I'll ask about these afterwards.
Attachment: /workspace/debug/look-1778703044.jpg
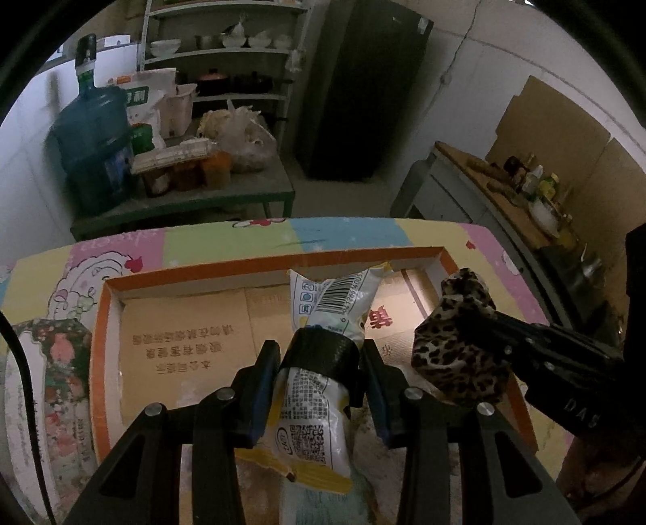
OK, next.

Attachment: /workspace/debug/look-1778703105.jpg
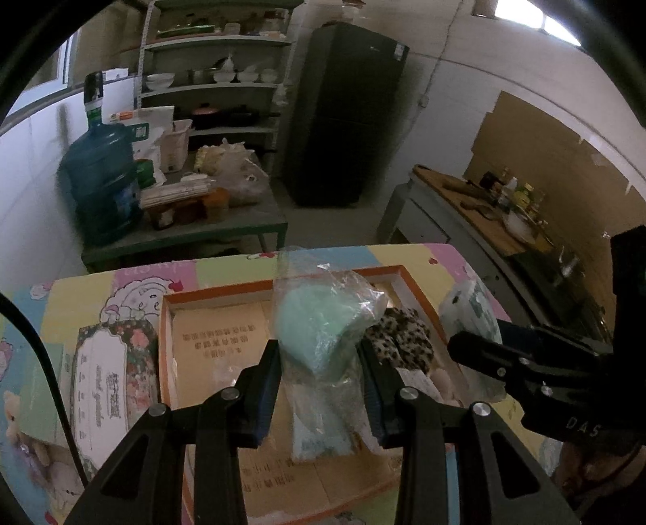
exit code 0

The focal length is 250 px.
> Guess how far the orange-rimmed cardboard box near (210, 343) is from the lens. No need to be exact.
22 cm.
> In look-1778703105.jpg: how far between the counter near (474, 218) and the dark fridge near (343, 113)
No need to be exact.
116 cm.
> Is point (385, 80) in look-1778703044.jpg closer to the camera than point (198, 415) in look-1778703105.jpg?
No.
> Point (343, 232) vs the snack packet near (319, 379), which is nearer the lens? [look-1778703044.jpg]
The snack packet near (319, 379).
